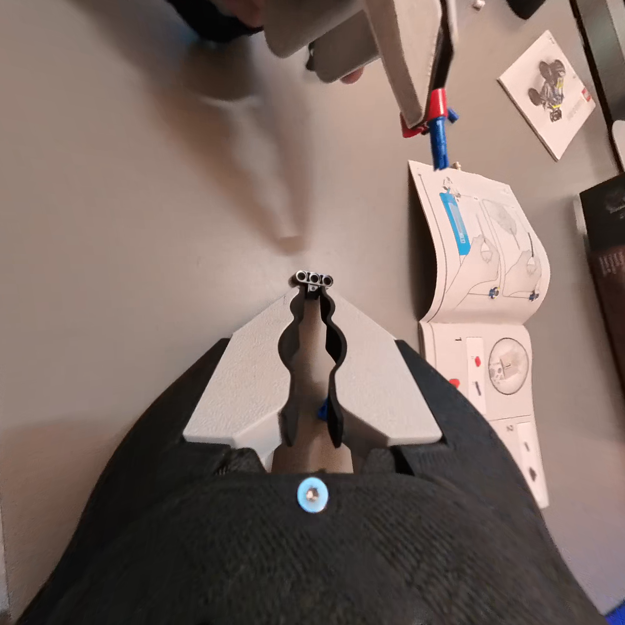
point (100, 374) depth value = 0.117 metres
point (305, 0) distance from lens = 0.092 metres
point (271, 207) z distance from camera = 0.158 metres
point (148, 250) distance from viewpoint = 0.132 metres
